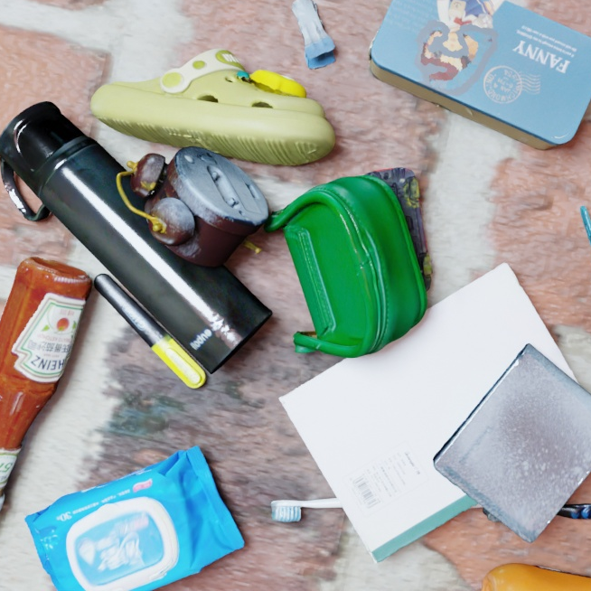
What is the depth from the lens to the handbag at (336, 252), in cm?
62.8
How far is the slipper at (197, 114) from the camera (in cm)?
63.7
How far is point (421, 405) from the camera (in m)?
0.64
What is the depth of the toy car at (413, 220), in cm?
66.0
